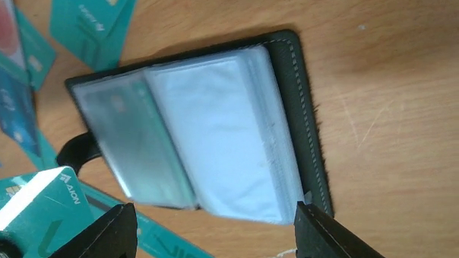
Which horizontal direction does the card holder at <282, 43> take toward the teal card at <179, 254> in this image, right or left?
Answer:
left
Tell me if the card holder at <282, 43> is up or down from the teal card at <179, 254> in this photo.
Answer:
up
Camera-relative depth: does the teal card at <179, 254> move closer or farther to get to the card holder at <282, 43>?
Answer:
closer
